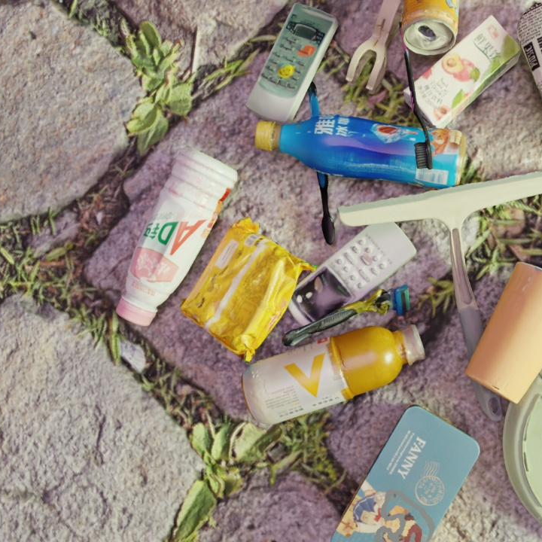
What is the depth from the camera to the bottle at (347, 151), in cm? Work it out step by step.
Opposite edges: (255, 135), (464, 161)
Real size across the line of sight ~ 22.2 cm
Size in pixels = sqrt((464 - 255)**2 + (161 - 135)**2) = 211 px
Focal length ~ 690 px
Depth = focal length * real size / size in pixels = 690 * 22.2 / 211 = 72.6 cm
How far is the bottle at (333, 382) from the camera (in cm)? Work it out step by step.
Opposite edges: (245, 399), (421, 340)
Real size across the line of sight ~ 19.3 cm
Size in pixels = sqrt((421 - 245)**2 + (399 - 340)**2) = 186 px
Depth = focal length * real size / size in pixels = 690 * 19.3 / 186 = 71.6 cm
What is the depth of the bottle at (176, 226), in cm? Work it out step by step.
Opposite edges: (212, 157), (129, 322)
Real size across the line of sight ~ 20.1 cm
Size in pixels = sqrt((212 - 129)**2 + (322 - 157)**2) = 185 px
Depth = focal length * real size / size in pixels = 690 * 20.1 / 185 = 75.0 cm
